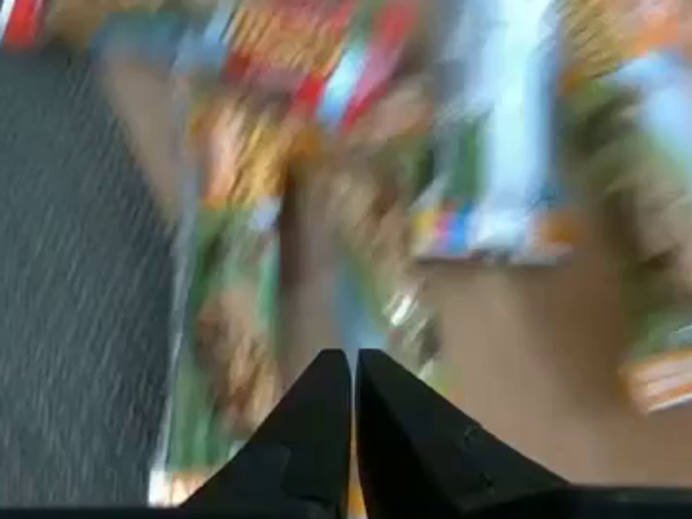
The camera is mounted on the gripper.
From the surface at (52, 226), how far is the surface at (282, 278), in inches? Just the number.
3.4
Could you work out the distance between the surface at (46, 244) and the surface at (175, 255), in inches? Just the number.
1.9
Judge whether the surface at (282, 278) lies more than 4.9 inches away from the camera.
Yes.
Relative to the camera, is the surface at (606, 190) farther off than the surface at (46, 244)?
No.
